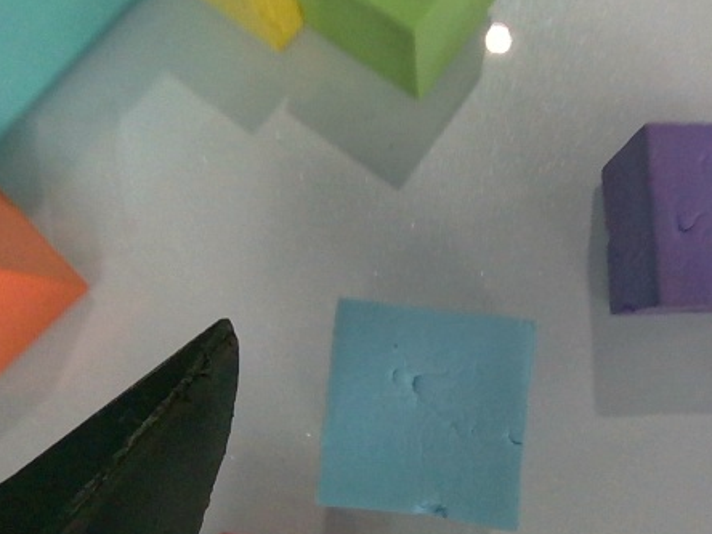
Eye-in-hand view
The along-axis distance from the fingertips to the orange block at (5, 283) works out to 7.9 cm.
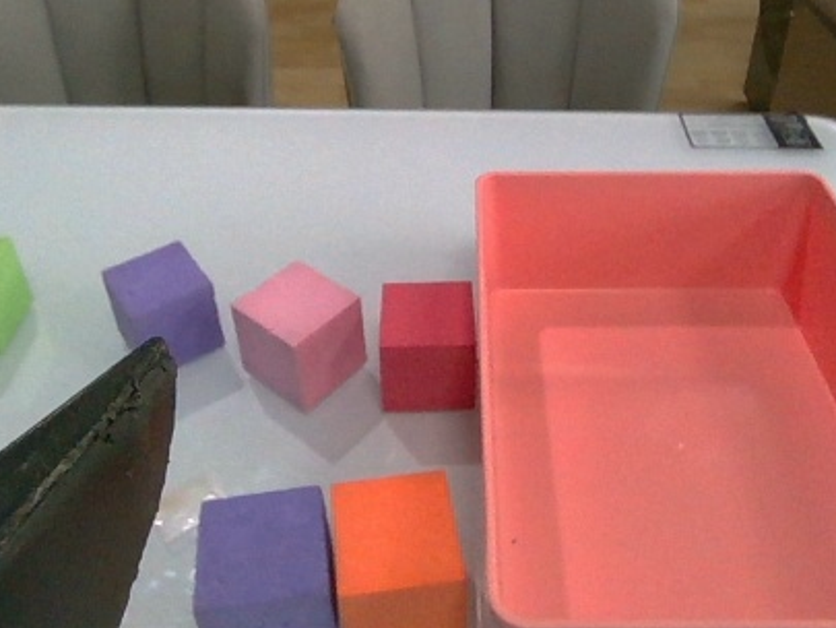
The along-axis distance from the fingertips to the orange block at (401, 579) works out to 15.8 cm.
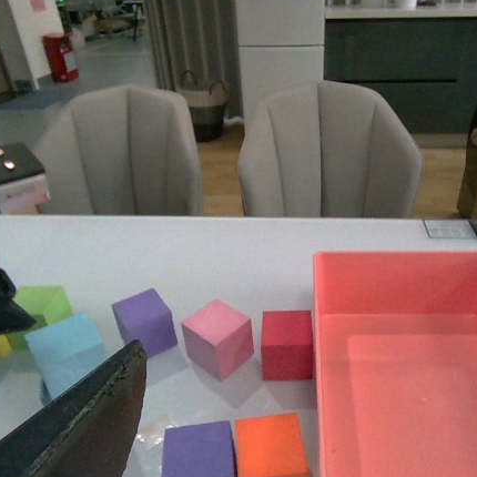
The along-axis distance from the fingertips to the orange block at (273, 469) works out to 15.7 cm.
